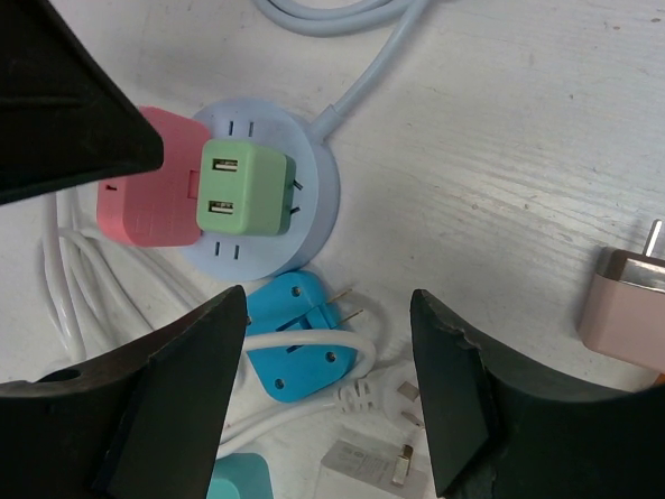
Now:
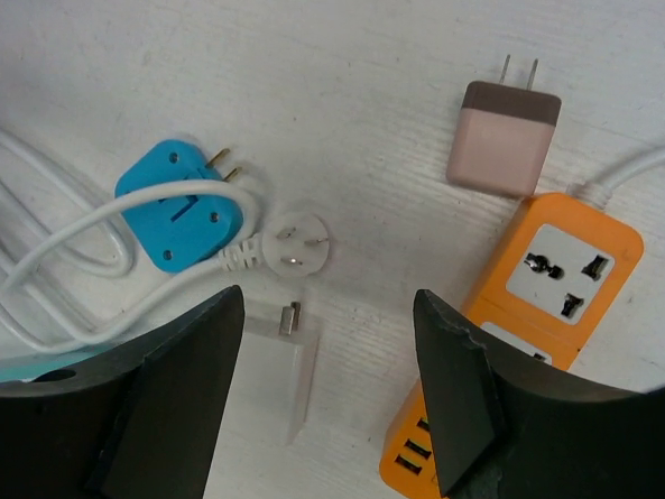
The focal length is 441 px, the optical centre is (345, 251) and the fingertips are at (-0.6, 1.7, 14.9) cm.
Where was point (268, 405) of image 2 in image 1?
out of view
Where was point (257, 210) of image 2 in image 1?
[374, 351]
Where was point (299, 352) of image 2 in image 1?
out of view
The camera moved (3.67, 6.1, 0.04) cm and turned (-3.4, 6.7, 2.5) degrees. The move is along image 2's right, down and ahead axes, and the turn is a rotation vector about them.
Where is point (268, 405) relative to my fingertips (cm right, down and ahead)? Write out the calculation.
Match in image 1: out of view, so can't triangulate
Estimated depth ≈ 22.6 cm
Right of the camera = (x - centre x) · depth / focal length = (268 - 345) · 22.6 / 441 = -3.9 cm
Down from the camera = (y - centre y) · depth / focal length = (405 - 251) · 22.6 / 441 = 7.9 cm
Offset = (right, down, depth) - fingertips = (-3.9, 7.9, 22.6) - (-0.6, 1.7, 14.9) = (-3.3, 6.2, 7.7) cm
Between the fingers? no
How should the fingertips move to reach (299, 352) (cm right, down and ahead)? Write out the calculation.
Match in image 1: out of view, so can't triangulate
Estimated depth ≈ 22.1 cm
Right of the camera = (x - centre x) · depth / focal length = (299 - 345) · 22.1 / 441 = -2.3 cm
Down from the camera = (y - centre y) · depth / focal length = (352 - 251) · 22.1 / 441 = 5.1 cm
Offset = (right, down, depth) - fingertips = (-2.3, 5.1, 22.1) - (-0.6, 1.7, 14.9) = (-1.7, 3.4, 7.2) cm
Between the fingers? no
